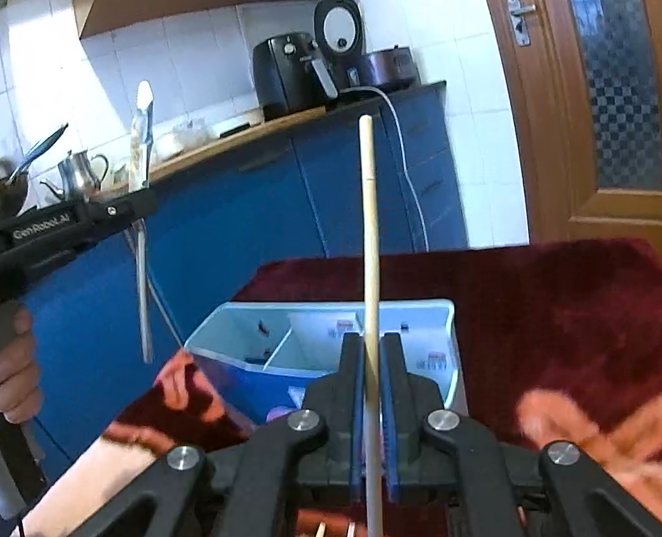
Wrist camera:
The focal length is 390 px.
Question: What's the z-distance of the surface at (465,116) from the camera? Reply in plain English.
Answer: Measured from the camera, the surface at (465,116) is 1.39 metres away.

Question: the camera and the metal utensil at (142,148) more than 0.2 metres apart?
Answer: yes

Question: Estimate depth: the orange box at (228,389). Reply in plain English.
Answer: No orange box in view, so I can't say.

